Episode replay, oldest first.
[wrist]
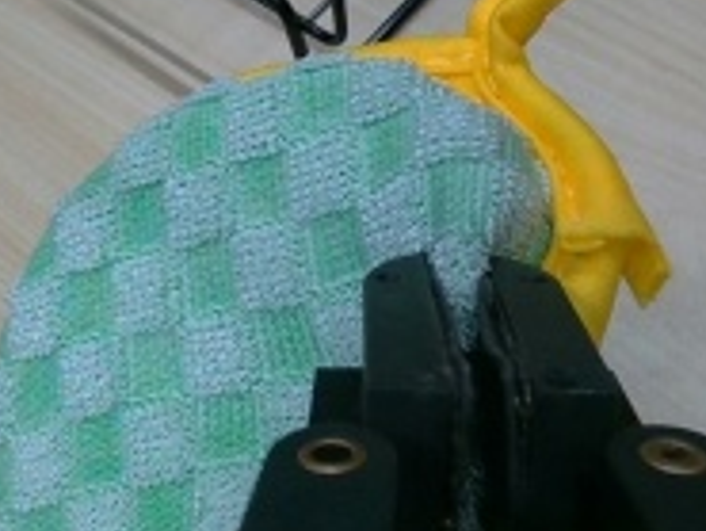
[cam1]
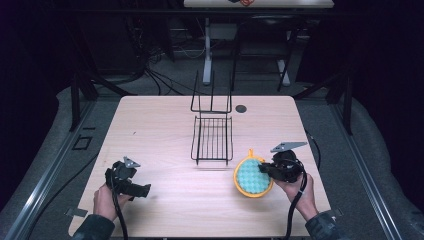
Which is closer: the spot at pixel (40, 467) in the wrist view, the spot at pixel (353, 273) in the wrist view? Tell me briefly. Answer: Pretty sure it's the spot at pixel (353, 273) in the wrist view.
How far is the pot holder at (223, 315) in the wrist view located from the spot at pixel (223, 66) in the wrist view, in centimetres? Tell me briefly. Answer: It comes to 14.2 cm.
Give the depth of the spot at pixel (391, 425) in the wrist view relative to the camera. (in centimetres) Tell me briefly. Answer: 7.8 cm, roughly.
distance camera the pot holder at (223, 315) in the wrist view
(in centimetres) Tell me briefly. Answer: That's 13.1 cm.
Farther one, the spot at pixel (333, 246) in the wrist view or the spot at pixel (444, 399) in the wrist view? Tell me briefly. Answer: Looks like the spot at pixel (333, 246) in the wrist view.
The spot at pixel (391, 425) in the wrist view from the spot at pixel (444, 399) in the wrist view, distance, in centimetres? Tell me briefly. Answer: Straight line: 0.6 cm.
